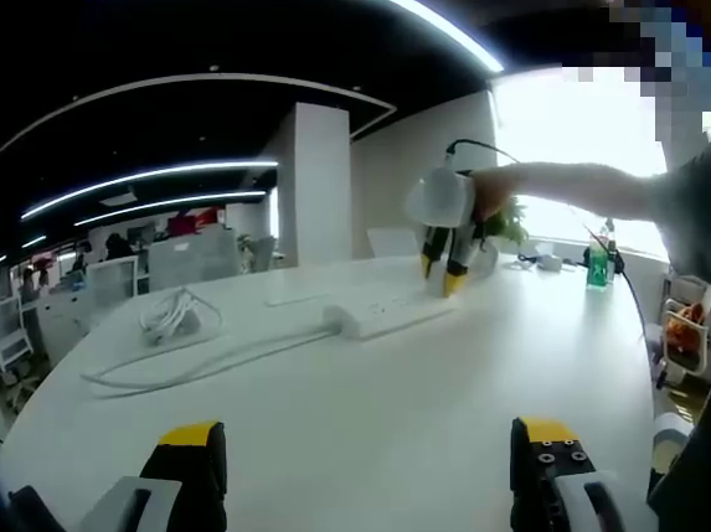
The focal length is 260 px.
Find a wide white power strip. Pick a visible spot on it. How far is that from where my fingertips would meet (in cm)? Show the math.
Where the fingertips would meet: at (353, 400), depth ≈ 12.4 cm
Wide white power strip: at (366, 318), depth ≈ 30.7 cm
Ahead = object depth − fingertip depth = 30.7 − 12.4 = 18.3 cm
Right of the fingertips ≈ 1.1 cm
Down from the fingertips ≈ -2.8 cm
Distance = √(ahead² + right² + down²) = √(18.3² + 1.1² + (-2.8)²) = 18.5 cm
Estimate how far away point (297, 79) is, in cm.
185.2
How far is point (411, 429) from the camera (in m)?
0.148
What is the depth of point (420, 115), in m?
2.347
